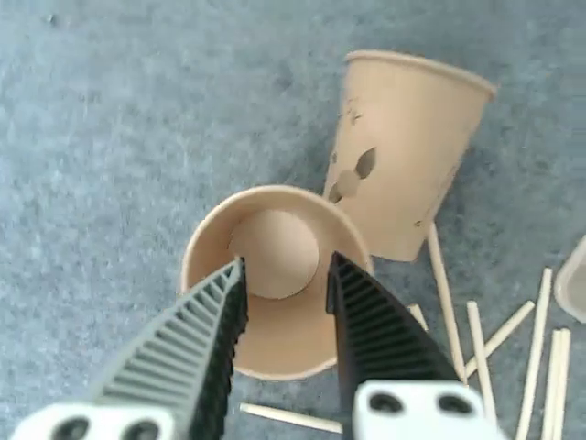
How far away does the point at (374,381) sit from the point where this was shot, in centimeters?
8.5 cm
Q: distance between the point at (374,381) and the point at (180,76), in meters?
0.202 m
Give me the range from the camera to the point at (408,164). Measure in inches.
7.0 in
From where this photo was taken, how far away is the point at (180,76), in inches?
9.1 in
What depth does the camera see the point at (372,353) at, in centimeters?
9.3 cm
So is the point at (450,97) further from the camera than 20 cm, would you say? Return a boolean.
false
